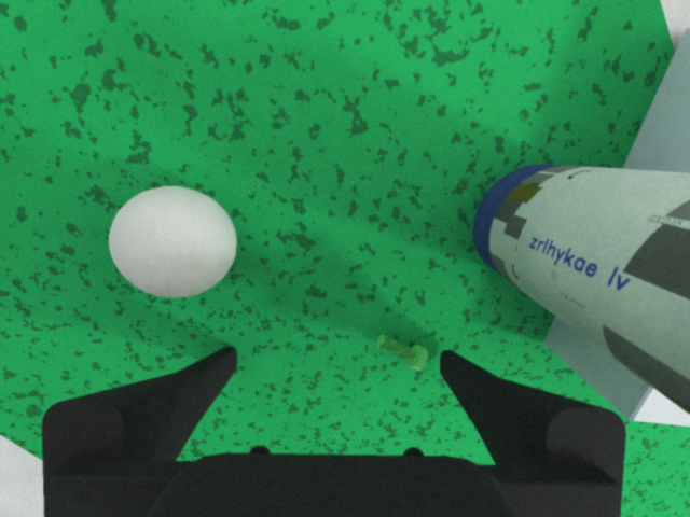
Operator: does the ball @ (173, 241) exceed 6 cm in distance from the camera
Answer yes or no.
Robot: yes
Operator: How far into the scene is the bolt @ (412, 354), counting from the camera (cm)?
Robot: The distance from the camera to the bolt @ (412, 354) is 14.7 cm.
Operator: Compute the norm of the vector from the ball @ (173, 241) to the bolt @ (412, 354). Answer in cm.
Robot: In the real scene, the ball @ (173, 241) and the bolt @ (412, 354) are separated by 11.3 cm, point to point.
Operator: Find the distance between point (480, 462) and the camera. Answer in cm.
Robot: The depth of point (480, 462) is 18.5 cm.
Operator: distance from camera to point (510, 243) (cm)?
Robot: The distance from the camera to point (510, 243) is 10.6 cm.
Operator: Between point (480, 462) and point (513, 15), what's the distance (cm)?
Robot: In the real scene, point (480, 462) and point (513, 15) are separated by 22.6 cm, point to point.
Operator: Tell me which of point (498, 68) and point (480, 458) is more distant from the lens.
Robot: Between point (480, 458) and point (498, 68), the one that lies farther from the camera is point (480, 458).
